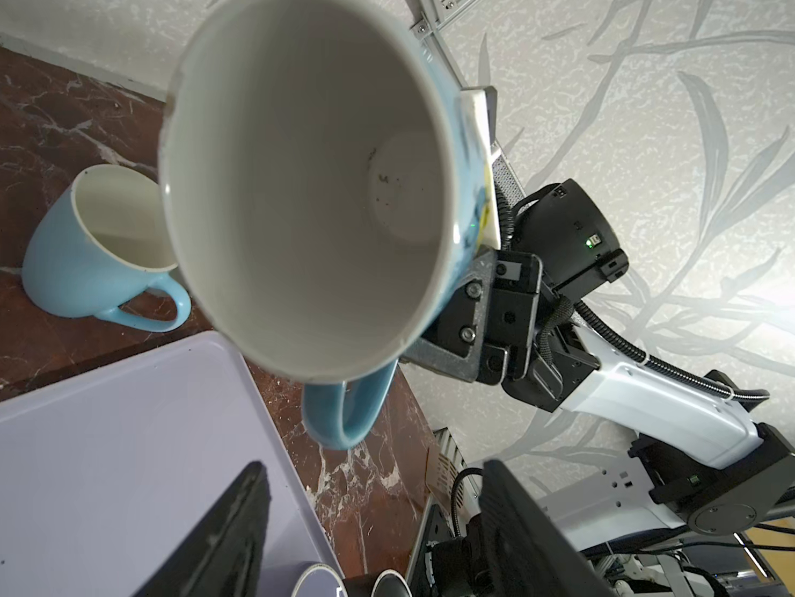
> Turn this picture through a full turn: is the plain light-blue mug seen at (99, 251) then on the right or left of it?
left
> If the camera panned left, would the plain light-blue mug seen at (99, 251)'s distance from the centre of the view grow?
no
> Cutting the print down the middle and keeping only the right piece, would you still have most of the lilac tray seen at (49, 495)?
no
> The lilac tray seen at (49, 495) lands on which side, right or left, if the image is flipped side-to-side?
right
